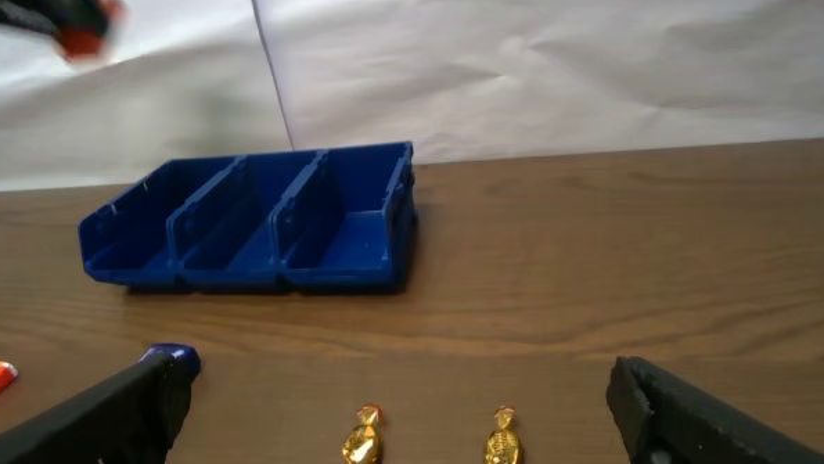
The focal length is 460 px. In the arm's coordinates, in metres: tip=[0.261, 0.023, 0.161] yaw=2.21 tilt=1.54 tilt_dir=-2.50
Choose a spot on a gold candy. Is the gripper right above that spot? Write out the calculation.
Gold candy: pixel (364, 431)
Going straight down, the gripper lands: below the picture
Error right in the picture ≈ -0.048 m
Error up in the picture ≈ 0.098 m
Picture right, in the arm's axes = (cos(yaw), sin(yaw)) = (cos(2.21), sin(2.21)) = (-0.597, 0.803)
Picture up, in the arm's axes = (-sin(yaw), cos(yaw)) = (-0.803, -0.597)
Move = error right × picture right + error up × picture up = -0.048 × (-0.597, 0.803) + 0.098 × (-0.803, -0.597) = (-0.050, -0.097) m
Goal = tip + move = (0.261, 0.023) + (-0.050, -0.097) = (0.211, -0.074) m
Length of the move = √((-0.050)² + (-0.097)²) = 0.109 m
Lined up (within 0.02 m)? 0.109 ≥ 0.02, so no
